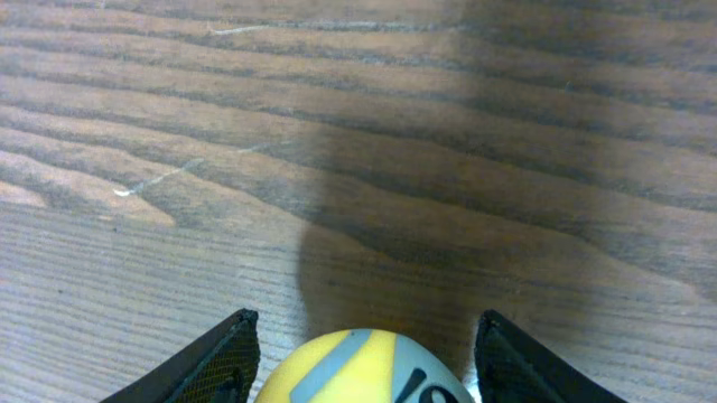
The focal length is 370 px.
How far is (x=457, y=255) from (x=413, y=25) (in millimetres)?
70

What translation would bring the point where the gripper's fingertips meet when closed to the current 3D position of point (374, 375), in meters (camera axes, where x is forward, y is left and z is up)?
(-0.022, -0.004, -0.002)

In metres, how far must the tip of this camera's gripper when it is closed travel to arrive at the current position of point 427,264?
0.029

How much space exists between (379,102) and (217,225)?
69mm

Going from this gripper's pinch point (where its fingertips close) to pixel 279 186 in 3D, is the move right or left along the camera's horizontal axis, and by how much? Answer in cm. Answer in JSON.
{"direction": "left", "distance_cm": 2.6}

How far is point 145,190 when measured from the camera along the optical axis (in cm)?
13.2

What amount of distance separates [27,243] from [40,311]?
28 mm

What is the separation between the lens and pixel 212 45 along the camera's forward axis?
124 mm

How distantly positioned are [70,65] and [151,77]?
1.50 inches

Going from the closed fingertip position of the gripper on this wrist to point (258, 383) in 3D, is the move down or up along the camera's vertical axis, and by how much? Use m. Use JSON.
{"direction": "down", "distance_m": 0.028}

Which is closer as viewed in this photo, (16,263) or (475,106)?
(475,106)

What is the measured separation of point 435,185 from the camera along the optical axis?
108 millimetres

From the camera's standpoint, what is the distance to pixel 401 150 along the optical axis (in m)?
0.110

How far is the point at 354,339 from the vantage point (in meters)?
0.083

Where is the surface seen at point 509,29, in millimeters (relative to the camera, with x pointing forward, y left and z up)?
(102, -42, 49)

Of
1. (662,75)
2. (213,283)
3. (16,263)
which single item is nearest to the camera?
(662,75)

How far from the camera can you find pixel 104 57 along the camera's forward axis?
0.440 feet

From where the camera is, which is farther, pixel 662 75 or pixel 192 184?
pixel 192 184

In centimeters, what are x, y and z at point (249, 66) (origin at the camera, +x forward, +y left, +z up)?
(12.1, 3.7, 4.5)

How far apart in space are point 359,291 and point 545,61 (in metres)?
0.086

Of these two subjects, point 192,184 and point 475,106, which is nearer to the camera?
point 475,106

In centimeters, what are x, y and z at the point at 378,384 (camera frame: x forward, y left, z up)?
(7.2, -0.3, -3.6)

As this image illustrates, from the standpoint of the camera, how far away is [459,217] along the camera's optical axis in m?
0.107

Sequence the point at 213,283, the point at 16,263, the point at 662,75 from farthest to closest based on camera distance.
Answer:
1. the point at 16,263
2. the point at 213,283
3. the point at 662,75

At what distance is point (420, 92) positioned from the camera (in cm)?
10.8

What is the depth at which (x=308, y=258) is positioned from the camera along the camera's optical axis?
118 millimetres

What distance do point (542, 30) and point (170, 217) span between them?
133 mm
